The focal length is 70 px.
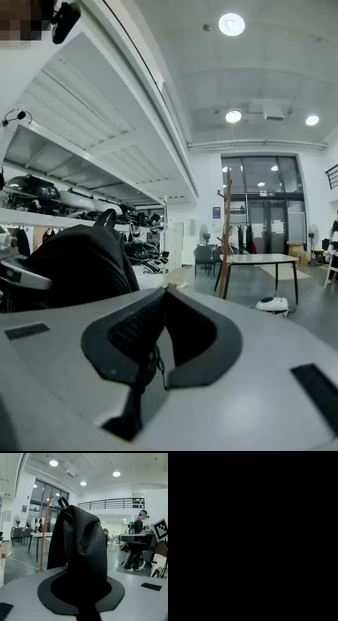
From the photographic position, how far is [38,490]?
393.8cm

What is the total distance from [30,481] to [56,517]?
3.639m

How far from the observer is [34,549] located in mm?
2415

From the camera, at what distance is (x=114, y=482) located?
14.859ft

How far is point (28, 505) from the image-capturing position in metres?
3.429

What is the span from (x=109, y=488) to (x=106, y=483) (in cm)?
58.1

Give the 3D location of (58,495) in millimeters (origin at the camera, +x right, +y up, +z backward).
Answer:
(-2387, 3968, -5485)

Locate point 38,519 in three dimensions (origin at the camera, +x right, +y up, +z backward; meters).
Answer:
(-3.227, 1.237, -4.136)

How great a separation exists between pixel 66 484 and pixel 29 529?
524.1 cm

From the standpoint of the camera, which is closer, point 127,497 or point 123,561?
point 123,561

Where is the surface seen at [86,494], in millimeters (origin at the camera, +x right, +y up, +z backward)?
(332, 4566, -6415)

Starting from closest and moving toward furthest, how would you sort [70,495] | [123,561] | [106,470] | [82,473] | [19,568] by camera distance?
[19,568], [123,561], [106,470], [82,473], [70,495]

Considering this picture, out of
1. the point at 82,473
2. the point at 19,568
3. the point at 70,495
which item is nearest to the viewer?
the point at 19,568

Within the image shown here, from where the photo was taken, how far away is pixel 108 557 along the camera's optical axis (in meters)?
2.670

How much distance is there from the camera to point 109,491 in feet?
16.491

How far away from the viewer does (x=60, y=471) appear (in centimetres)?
373.1

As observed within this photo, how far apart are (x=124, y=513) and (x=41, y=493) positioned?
669.3cm

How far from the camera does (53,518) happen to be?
554.4 centimetres

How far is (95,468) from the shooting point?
3656mm

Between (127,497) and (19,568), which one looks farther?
(127,497)

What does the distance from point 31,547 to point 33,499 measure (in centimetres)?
384.0

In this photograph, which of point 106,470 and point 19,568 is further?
point 106,470

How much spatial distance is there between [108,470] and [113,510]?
10.282 feet
